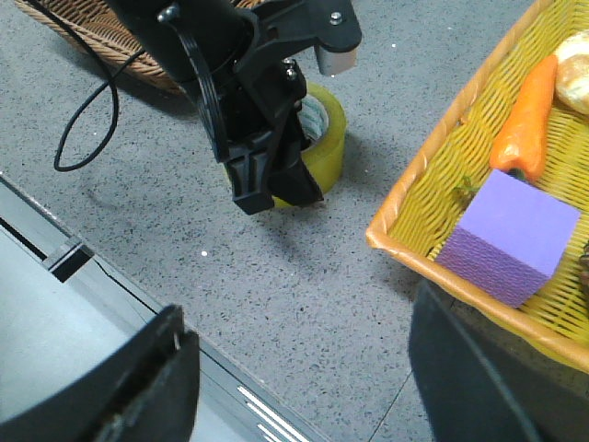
What advance is still needed to bring the fingertips level with the yellow basket near [420, 212]? Use cm. Digits only.
20.5
What advance is still needed to bring the fingertips level with the purple sponge? Use cm. Digits only.
15.2
How far laterally do the gripper fingers have to travel to be aligned with the yellow basket near [420, 212]? Use cm. Digits only. Count right as positive.
8.7
Which way is the purple sponge from the fingertips, left or right, and how far? Use cm. Digits only. Use signs: + is right.
12.5
